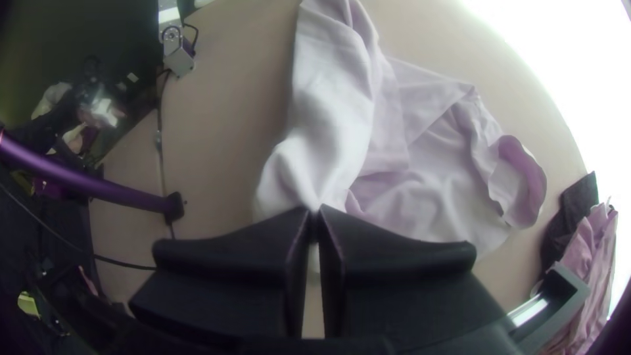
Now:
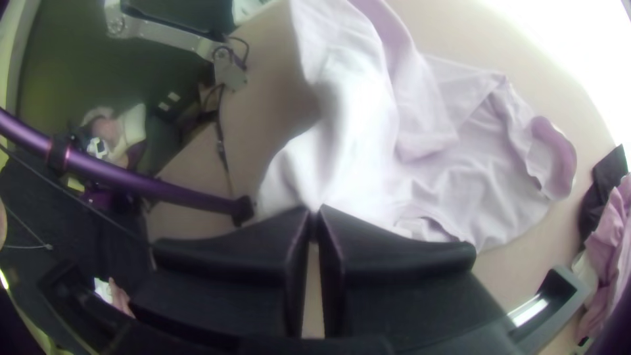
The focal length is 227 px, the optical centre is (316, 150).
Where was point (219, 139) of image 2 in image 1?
[158, 129]
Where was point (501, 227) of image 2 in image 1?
hidden
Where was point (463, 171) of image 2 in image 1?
[413, 191]
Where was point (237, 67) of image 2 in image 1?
[184, 51]
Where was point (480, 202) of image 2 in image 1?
[429, 225]
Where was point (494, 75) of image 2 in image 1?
[461, 85]
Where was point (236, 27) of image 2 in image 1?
[195, 9]
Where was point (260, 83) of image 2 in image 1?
[205, 71]
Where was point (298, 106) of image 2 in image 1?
[238, 100]
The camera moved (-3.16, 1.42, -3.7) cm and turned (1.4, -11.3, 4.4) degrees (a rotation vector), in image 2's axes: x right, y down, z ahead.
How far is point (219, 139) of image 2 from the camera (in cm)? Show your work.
Same point in image 1: (158, 129)
Lens distortion: too large to triangulate
Estimated depth: about 49.5 cm
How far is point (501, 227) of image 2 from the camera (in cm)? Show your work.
Same point in image 1: hidden, so can't triangulate
Estimated depth: about 22.0 cm
